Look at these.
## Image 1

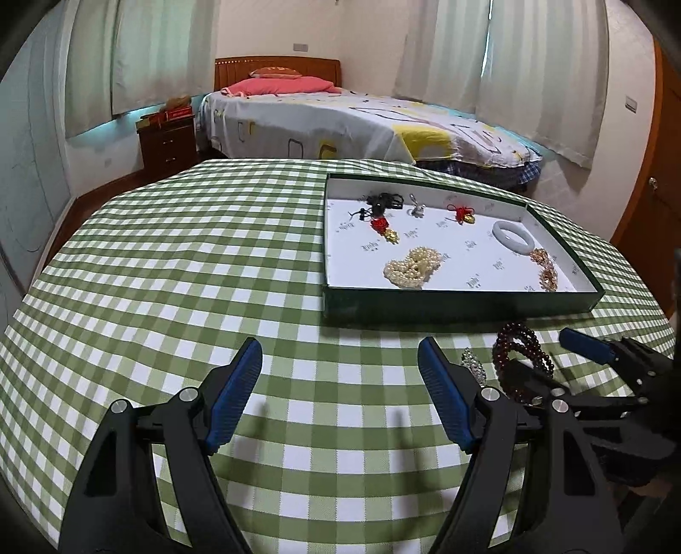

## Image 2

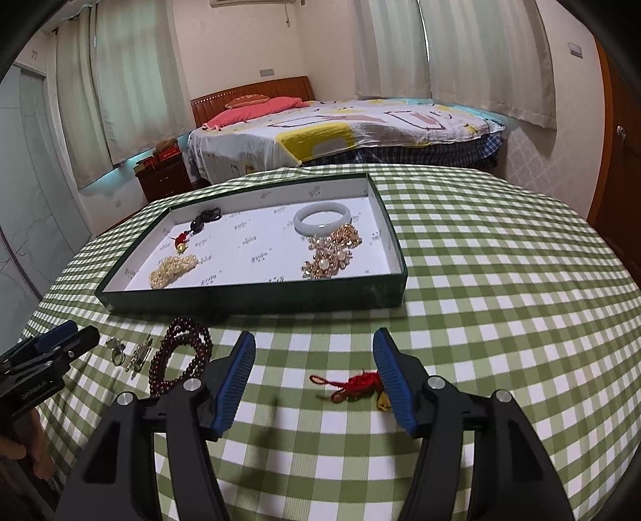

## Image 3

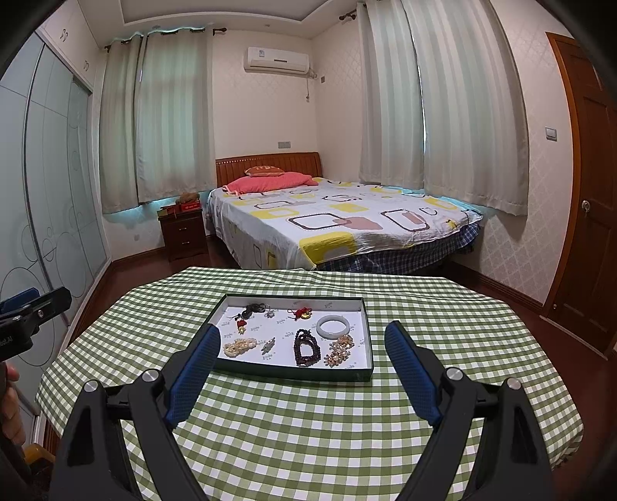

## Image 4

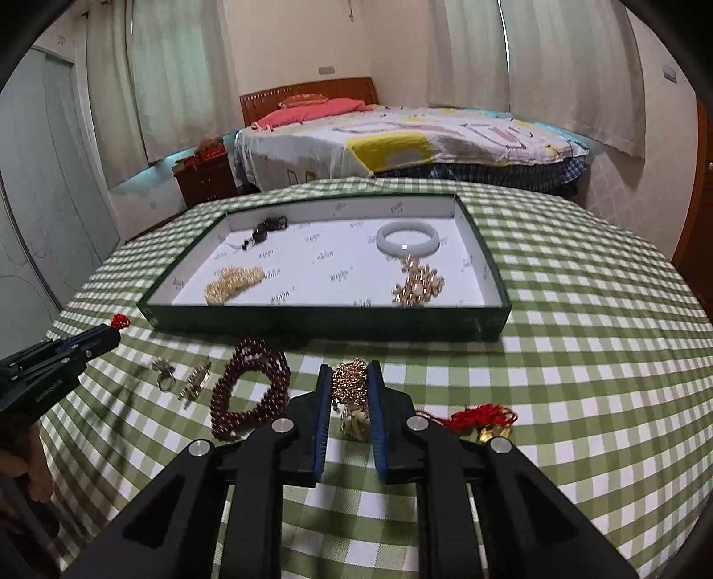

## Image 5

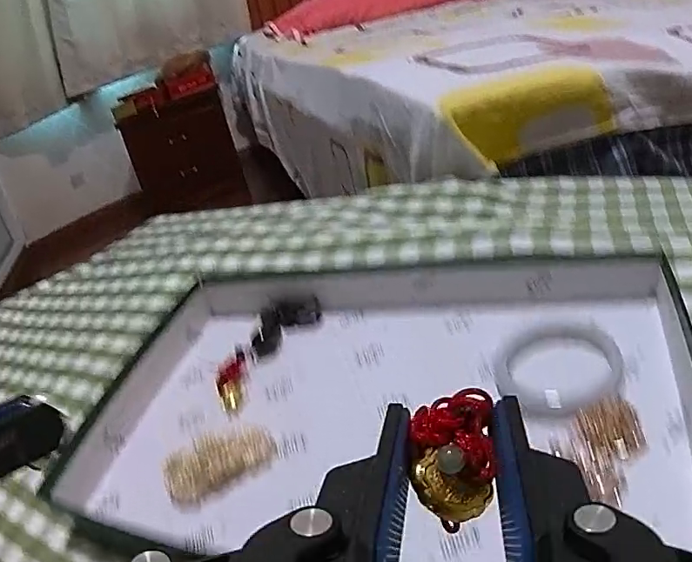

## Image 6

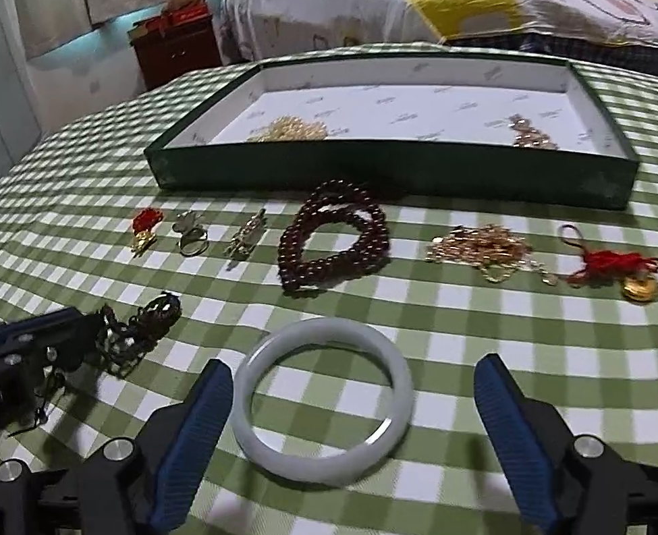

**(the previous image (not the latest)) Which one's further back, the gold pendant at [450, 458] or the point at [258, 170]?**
The point at [258, 170].

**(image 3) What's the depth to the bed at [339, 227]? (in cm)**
90.7 cm.

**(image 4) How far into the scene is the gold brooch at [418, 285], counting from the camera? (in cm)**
21.4 cm.

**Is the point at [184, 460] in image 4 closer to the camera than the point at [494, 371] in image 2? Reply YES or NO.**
YES.

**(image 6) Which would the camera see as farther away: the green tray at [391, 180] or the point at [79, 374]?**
The green tray at [391, 180].

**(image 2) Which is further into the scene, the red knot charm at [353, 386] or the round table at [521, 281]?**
The round table.

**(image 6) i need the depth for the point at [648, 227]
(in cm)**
18.6 cm.

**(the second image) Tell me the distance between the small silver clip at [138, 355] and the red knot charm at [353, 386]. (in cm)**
18.1 cm.

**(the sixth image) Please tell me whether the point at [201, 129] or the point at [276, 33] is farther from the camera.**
The point at [276, 33].

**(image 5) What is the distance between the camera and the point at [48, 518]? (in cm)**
27.5 cm.

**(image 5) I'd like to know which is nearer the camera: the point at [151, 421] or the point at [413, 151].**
The point at [151, 421].

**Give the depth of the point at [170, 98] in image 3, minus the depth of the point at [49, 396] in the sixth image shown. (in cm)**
159.8 cm.

